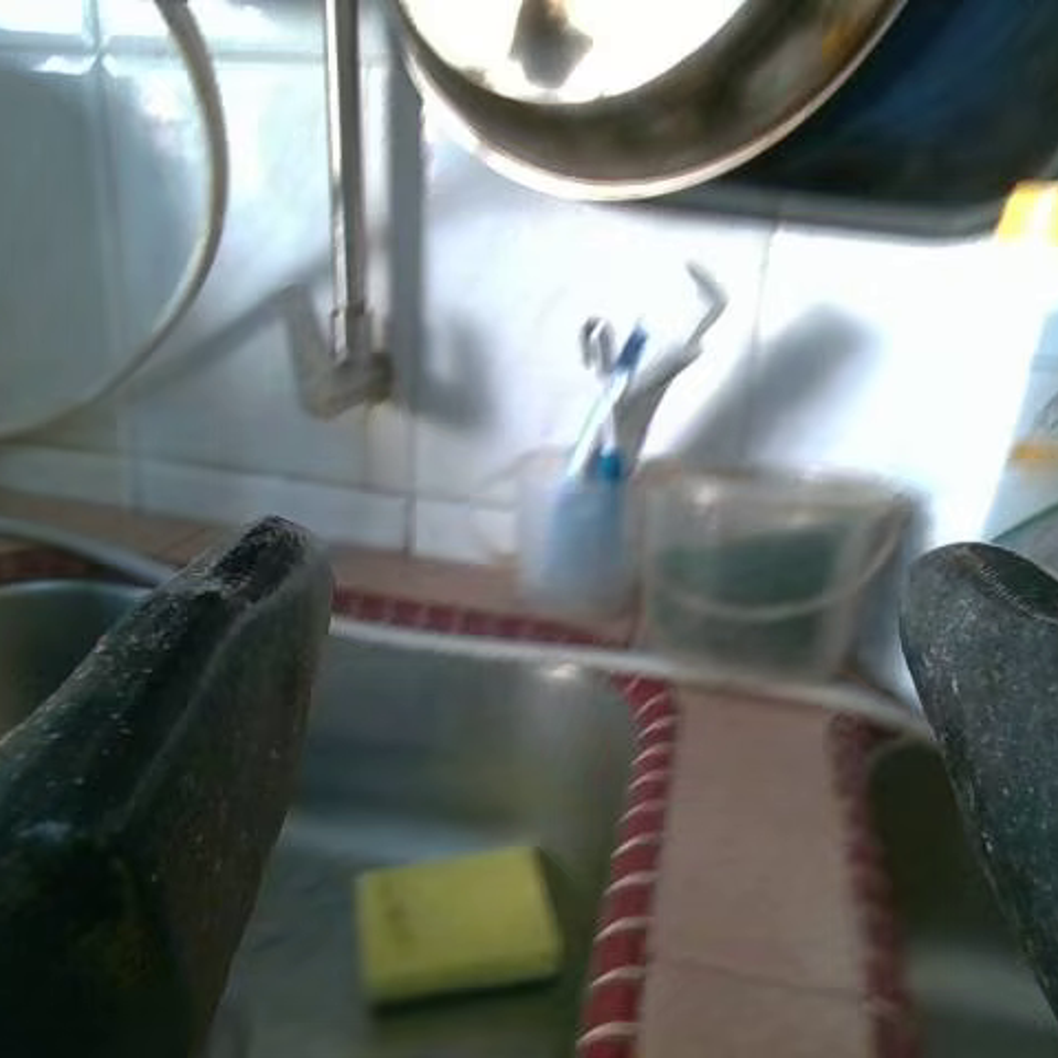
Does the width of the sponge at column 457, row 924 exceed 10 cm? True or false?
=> false
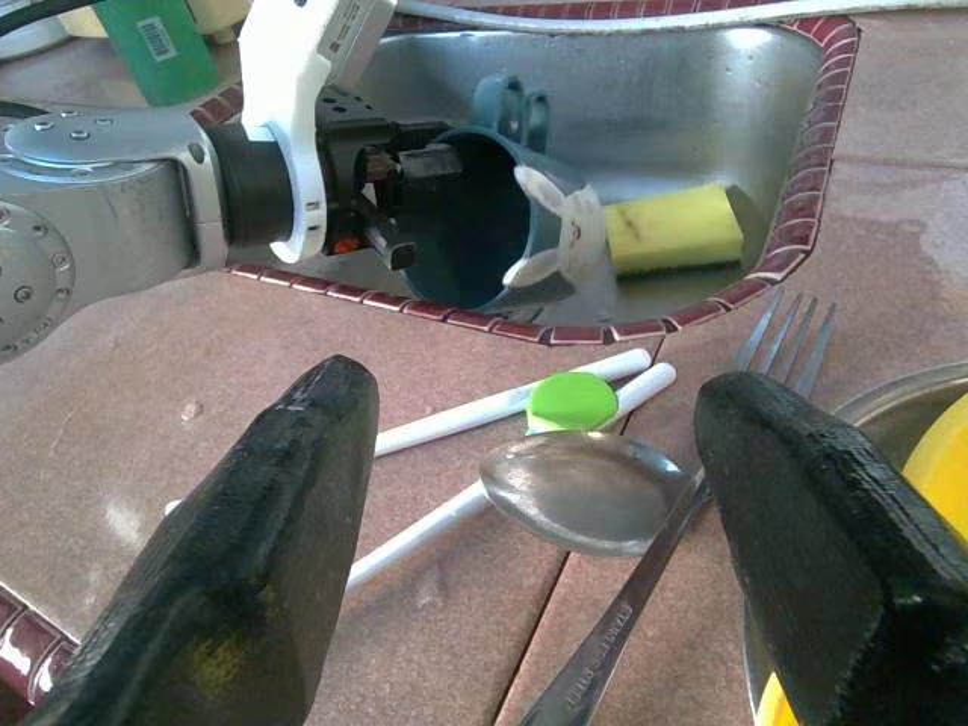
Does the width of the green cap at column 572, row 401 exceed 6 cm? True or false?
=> false
